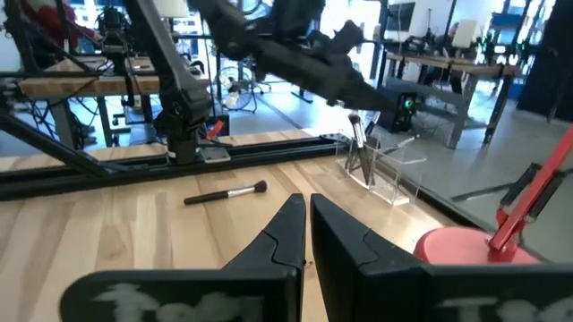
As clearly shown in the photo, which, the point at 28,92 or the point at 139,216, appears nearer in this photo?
the point at 139,216

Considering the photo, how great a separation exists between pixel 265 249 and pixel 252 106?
13.114ft

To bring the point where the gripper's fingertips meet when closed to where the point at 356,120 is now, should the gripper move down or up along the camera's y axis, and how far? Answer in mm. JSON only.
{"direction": "up", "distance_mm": 89}

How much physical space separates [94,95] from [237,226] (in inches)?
49.47

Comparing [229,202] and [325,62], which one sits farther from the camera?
[229,202]

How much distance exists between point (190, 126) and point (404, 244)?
38.8 cm

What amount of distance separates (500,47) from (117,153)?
362.6cm

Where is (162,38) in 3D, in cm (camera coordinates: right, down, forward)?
(-19.9, -19.3, 47.0)

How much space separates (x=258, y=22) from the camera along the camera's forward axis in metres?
0.410

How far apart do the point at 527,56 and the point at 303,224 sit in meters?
4.151

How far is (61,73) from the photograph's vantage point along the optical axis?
1.299 m

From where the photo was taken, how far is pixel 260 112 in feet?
12.414

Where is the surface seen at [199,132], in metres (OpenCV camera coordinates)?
(-0.166, -0.048, 0.566)

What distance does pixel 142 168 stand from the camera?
0.510m

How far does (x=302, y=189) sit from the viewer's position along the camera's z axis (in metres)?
0.518

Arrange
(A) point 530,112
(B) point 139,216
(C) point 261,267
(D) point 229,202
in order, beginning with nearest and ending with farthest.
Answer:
(C) point 261,267, (B) point 139,216, (D) point 229,202, (A) point 530,112

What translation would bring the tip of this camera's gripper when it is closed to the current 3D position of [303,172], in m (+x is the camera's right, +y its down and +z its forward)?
(0.028, 0.010, 0.471)

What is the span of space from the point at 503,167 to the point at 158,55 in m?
3.125

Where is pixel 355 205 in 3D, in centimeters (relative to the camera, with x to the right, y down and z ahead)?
(11.7, 7.8, 47.7)

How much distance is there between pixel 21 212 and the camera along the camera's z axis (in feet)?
1.372

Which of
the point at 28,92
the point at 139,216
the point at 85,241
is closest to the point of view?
the point at 85,241

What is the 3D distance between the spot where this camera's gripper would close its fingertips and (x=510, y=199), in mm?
313

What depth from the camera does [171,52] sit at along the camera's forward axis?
479 millimetres

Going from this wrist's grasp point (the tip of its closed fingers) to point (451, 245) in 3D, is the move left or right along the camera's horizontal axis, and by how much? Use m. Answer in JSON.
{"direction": "right", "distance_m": 0.195}

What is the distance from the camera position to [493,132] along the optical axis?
3.194 metres

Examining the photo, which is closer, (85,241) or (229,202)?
(85,241)

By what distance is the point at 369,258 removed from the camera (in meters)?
0.061
